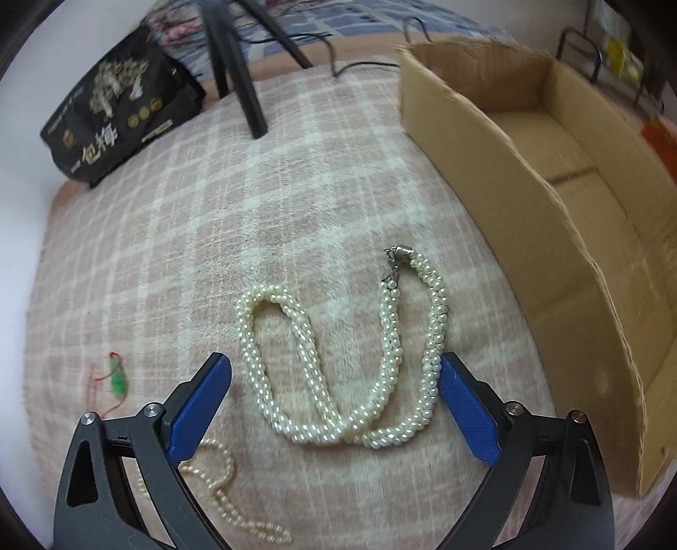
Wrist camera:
- the point at <236, 81> z-depth: 16.0cm
- depth to the point at <178, 364>: 12.7cm
- 3D dist the point at <178, 364> to the point at <474, 99>: 26.8cm
- camera-to-point at <474, 99> distance: 13.8cm
